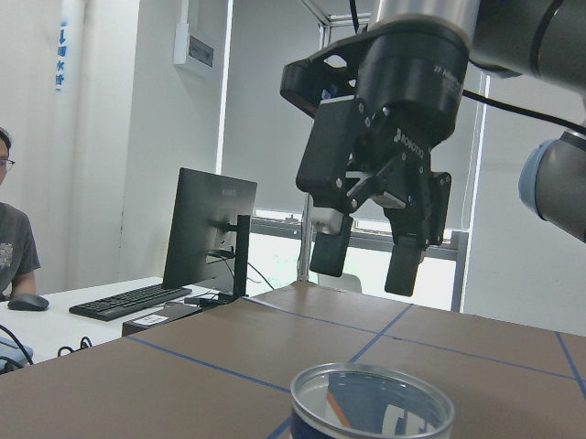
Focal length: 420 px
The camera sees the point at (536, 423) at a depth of 60.9 centimeters.
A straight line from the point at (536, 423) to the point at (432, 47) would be 57.7 centimeters long.
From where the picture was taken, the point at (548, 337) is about 104.8 centimeters away.
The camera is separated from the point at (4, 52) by 225.1 centimeters.
